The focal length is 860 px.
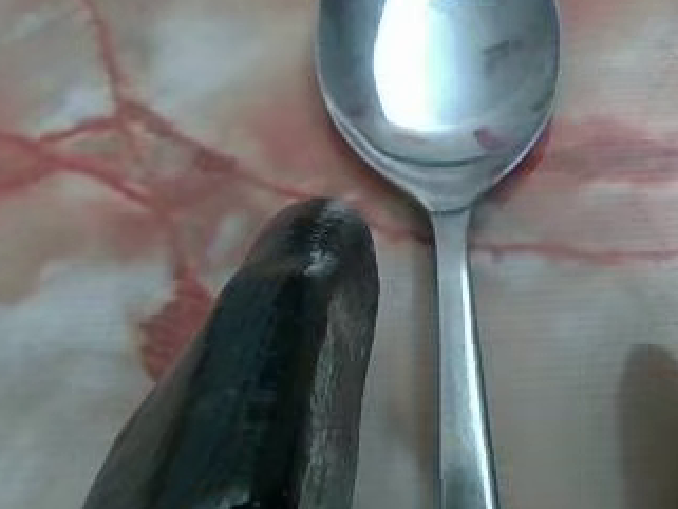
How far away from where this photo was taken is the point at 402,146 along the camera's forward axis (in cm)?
13.0

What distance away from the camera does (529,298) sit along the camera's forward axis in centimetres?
12.2

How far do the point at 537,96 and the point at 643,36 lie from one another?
0.029m

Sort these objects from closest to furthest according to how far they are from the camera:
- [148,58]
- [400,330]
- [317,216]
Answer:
[317,216], [400,330], [148,58]

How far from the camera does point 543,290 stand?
0.122m

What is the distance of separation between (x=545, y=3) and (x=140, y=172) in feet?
0.238

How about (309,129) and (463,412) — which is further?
(309,129)

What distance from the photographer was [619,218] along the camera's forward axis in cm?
12.6

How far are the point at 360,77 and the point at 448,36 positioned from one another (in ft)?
0.050

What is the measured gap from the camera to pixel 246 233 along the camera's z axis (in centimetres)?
13.5

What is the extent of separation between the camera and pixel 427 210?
0.422ft

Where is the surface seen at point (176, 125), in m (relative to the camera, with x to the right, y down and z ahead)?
(-0.027, -0.022, 0.148)

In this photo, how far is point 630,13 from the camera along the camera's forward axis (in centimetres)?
14.7

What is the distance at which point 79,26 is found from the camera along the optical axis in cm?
16.3

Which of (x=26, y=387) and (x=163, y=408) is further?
(x=26, y=387)

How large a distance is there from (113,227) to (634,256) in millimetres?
81

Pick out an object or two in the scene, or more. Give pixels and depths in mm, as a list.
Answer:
- silver spoon [436,60]: 130 mm

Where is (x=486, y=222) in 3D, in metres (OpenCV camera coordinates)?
(0.023, -0.005, 0.129)
